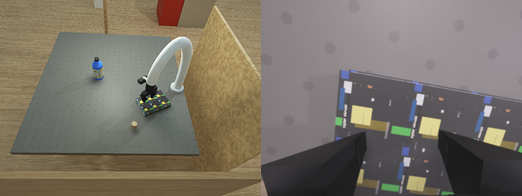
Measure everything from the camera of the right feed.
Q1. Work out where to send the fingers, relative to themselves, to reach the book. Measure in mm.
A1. Right: 12 mm, up: 5 mm, forward: 16 mm.

